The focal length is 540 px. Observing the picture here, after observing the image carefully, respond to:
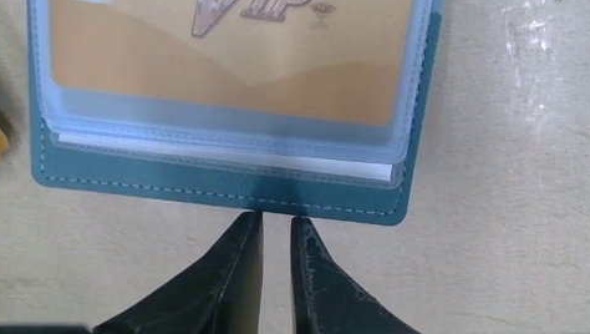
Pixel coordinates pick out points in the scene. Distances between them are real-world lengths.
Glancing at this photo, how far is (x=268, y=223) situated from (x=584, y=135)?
0.321ft

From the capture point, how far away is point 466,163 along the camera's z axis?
158 mm

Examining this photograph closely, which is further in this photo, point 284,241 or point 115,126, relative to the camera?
point 284,241

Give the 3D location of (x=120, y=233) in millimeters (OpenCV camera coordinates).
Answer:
(-58, 22, 178)

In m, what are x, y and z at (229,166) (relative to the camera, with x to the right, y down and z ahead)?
(-0.017, 0.000, 0.142)

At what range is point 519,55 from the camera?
0.463 ft

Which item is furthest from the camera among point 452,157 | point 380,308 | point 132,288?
point 132,288

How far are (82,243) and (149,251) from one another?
2.3 cm

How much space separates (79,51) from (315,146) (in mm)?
62

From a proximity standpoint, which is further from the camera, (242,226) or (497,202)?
(497,202)

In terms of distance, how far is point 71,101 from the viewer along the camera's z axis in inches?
5.30

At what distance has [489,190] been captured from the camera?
0.16 m

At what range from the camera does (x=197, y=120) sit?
135mm

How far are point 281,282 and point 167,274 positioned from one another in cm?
3.9

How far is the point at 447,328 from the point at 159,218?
0.348 feet

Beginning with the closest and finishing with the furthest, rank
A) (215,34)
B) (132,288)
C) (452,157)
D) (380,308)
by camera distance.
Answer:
(380,308) → (215,34) → (452,157) → (132,288)

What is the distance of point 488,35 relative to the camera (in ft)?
0.46

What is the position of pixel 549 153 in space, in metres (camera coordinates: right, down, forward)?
(0.074, -0.004, 0.154)

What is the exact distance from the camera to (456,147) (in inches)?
6.12

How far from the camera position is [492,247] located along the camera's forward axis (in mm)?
171

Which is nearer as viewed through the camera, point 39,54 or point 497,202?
point 39,54

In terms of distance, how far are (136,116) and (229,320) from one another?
72 millimetres

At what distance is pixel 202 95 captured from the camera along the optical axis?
0.432ft
